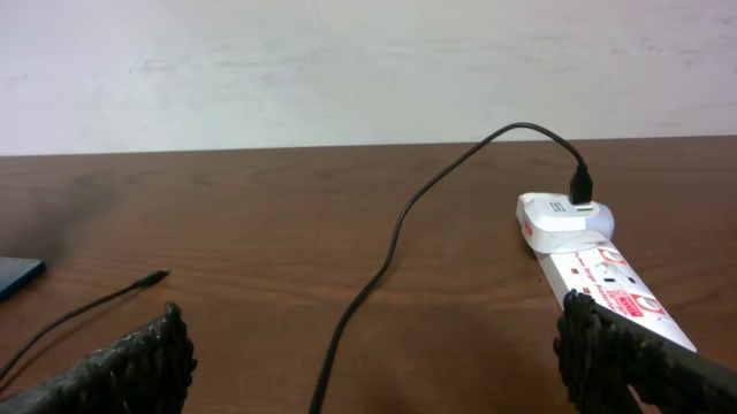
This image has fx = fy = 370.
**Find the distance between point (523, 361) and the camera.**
264 mm

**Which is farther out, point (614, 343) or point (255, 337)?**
Point (255, 337)

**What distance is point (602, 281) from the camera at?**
288 mm

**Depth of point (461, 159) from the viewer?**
527 mm

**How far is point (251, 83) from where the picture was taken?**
585 mm

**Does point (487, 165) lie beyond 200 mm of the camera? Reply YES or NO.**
YES

